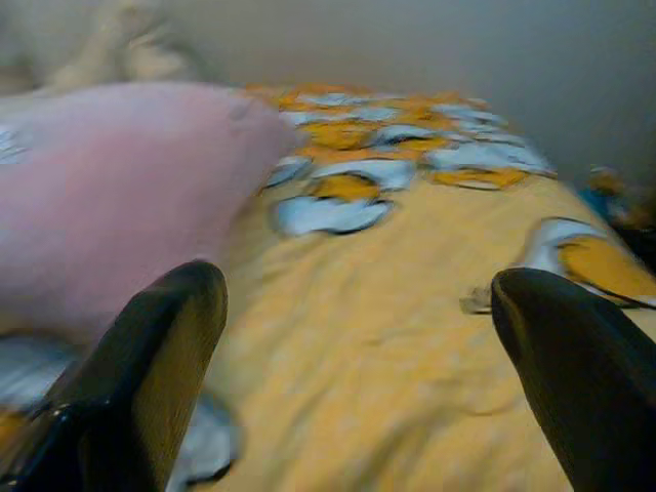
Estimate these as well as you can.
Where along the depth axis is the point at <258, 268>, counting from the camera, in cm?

Roughly 37.2 centimeters

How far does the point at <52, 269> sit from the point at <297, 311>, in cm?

Roughly 16.6 centimeters

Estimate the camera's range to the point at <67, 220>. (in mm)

Roughly 256 millimeters

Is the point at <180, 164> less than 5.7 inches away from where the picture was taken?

No

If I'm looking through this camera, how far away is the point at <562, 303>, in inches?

Roughly 3.1 inches

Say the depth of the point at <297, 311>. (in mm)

Roughly 327 millimeters

